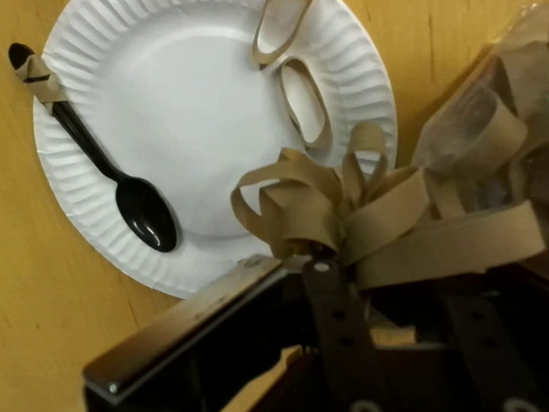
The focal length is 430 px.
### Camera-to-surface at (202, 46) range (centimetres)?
25.0 centimeters

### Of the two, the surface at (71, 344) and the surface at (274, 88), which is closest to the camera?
the surface at (274, 88)

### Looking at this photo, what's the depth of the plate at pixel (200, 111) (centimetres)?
26.5 centimeters

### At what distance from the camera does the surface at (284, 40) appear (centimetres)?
24.2 centimeters

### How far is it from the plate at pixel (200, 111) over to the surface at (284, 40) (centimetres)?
6.6 centimeters

